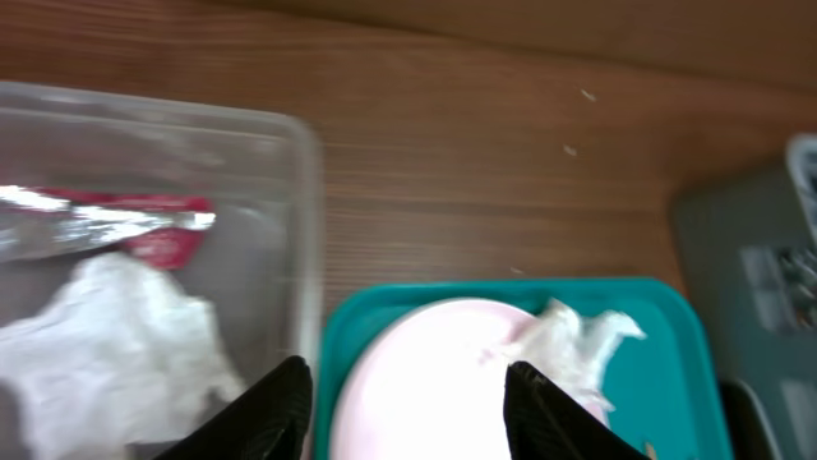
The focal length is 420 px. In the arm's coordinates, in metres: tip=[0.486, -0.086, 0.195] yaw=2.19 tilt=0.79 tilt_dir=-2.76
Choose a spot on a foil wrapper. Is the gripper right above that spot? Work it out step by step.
Foil wrapper: pixel (52, 225)
Spot straight below the gripper: (340, 368)
Error right in the picture ≈ -0.171 m
Error up in the picture ≈ 0.077 m
Picture right, in the arm's axes = (cos(yaw), sin(yaw)) = (cos(2.19), sin(2.19)) = (-0.580, 0.814)
Picture up, in the arm's axes = (-sin(yaw), cos(yaw)) = (-0.814, -0.580)
Move = error right · picture right + error up · picture up = -0.171 · (-0.580, 0.814) + 0.077 · (-0.814, -0.580) = (0.037, -0.184) m
New position = tip + move = (0.486, -0.086) + (0.037, -0.184) = (0.523, -0.270) m
Length of the move = √(0.037² + (-0.184)²) = 0.188 m
Lined up (within 0.02 m)? 0.188 ≥ 0.02, so no
